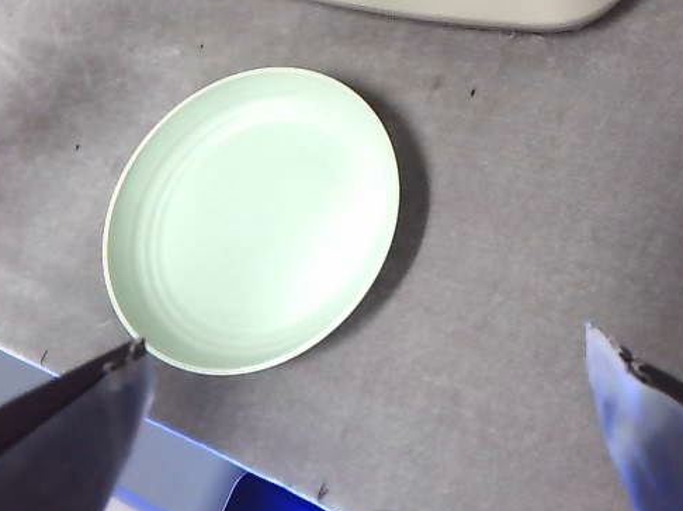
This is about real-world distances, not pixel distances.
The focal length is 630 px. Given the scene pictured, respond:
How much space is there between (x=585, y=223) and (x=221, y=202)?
223 millimetres

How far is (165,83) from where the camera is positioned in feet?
1.56

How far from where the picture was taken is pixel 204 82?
1.513 feet

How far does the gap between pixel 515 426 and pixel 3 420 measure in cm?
26.8

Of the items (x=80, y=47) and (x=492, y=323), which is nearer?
(x=492, y=323)

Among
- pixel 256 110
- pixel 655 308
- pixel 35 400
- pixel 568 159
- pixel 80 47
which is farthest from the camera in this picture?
pixel 80 47

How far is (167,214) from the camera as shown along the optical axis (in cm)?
42.8

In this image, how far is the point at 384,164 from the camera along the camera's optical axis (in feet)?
1.20

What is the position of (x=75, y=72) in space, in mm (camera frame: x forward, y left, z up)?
(511, 210, 146)

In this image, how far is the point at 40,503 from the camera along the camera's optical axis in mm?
95

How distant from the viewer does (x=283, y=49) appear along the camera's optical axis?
1.459ft

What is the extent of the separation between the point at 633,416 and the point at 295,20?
0.40 metres

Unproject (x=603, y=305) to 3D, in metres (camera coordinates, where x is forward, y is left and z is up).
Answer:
(0.319, -0.134, -0.026)

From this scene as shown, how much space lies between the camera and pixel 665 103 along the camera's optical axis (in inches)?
13.31

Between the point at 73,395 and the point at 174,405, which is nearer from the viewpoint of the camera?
the point at 73,395

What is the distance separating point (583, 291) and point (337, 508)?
0.17 metres

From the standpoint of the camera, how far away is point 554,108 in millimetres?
360

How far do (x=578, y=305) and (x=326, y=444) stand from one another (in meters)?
0.15

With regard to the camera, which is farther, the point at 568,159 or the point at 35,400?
the point at 568,159

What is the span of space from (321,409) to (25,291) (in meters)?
0.24

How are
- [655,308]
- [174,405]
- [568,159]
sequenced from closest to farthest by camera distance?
[655,308] → [568,159] → [174,405]

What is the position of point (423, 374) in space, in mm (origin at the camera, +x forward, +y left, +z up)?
(341, -44, -64)

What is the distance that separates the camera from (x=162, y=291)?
1.359 ft
